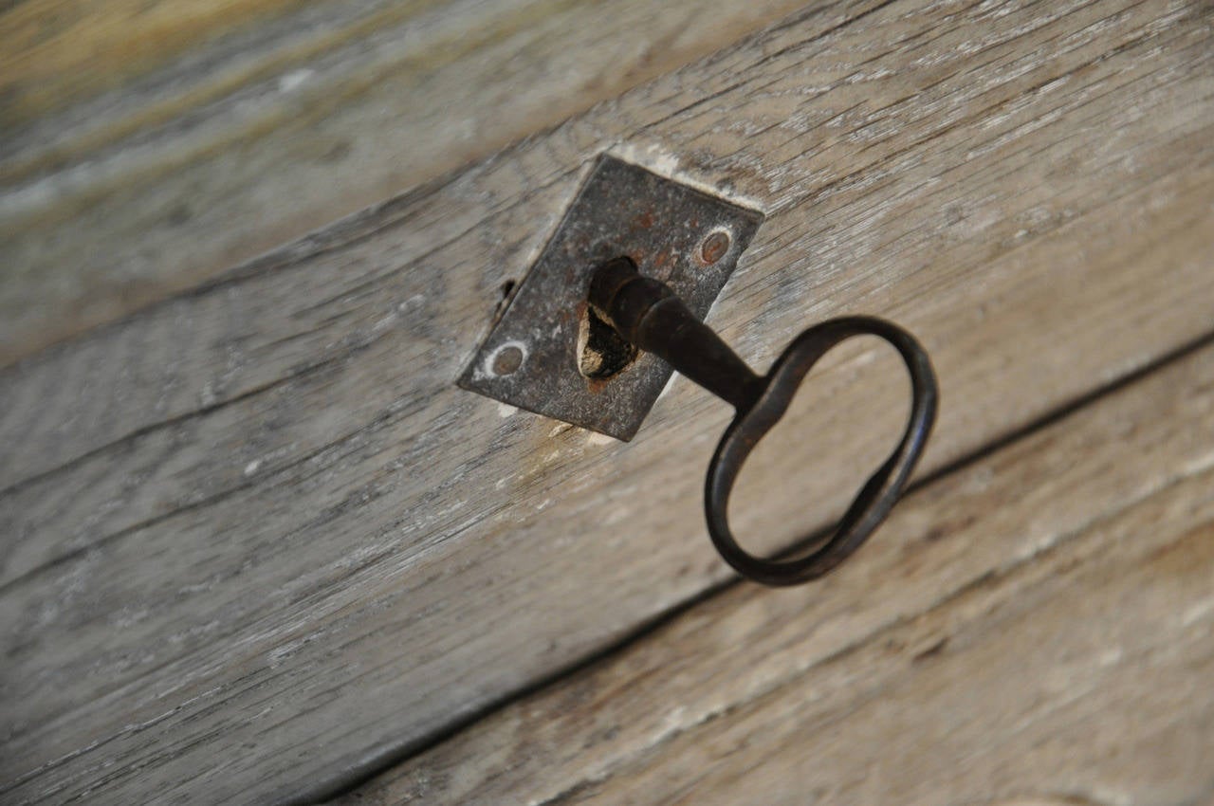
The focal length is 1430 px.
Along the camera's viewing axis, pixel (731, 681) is 11 inches out.
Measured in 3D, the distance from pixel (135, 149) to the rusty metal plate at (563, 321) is 3 inches.
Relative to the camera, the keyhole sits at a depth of 9 inches.
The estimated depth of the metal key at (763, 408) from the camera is 8 inches.
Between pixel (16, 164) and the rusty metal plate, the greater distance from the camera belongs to the rusty metal plate.
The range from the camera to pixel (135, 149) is 7 inches.
